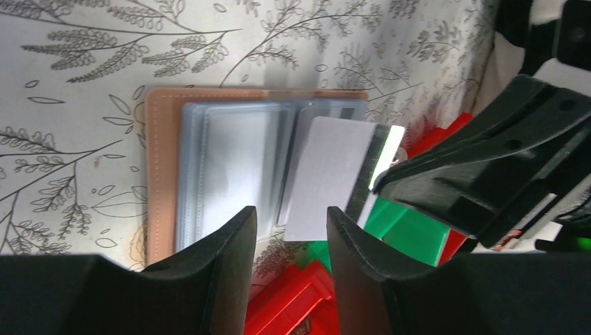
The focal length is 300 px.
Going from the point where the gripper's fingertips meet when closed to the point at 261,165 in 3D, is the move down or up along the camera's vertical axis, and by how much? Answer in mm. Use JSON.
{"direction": "up", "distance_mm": 21}

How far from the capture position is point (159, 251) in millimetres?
160

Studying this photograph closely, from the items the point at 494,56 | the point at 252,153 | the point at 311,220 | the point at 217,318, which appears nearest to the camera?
the point at 217,318

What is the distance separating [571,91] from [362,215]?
0.135 meters

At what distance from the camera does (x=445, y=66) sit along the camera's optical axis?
30.8 centimetres

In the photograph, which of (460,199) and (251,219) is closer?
(251,219)

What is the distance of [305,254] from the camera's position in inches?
11.07

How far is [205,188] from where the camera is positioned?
152 millimetres

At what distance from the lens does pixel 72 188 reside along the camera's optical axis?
0.391 ft

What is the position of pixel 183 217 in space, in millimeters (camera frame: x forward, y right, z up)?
(153, -58, -24)

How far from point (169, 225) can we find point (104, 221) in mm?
30

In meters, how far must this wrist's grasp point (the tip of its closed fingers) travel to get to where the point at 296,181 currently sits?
0.025

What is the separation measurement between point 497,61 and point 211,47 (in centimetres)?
36.7

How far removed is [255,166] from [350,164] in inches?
2.10

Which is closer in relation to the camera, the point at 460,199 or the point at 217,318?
the point at 217,318

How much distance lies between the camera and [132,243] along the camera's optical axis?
150 mm

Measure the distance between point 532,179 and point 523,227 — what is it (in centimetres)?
3.4

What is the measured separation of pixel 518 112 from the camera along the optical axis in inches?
7.10

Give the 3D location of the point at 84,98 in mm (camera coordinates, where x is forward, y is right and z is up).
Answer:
(108, -78, 27)

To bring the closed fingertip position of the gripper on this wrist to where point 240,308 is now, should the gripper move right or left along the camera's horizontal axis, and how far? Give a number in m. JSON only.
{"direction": "left", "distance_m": 0.017}

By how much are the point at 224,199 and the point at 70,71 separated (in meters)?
0.088

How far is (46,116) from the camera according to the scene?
4.07 inches

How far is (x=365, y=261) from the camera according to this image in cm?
7.8

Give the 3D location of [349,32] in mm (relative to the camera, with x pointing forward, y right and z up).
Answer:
(188, 33, 87)

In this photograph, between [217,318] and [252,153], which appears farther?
[252,153]

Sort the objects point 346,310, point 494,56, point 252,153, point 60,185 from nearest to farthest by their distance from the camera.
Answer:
point 346,310 → point 60,185 → point 252,153 → point 494,56

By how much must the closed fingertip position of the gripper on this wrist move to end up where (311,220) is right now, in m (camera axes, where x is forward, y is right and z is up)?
(0.038, 0.011, -0.012)
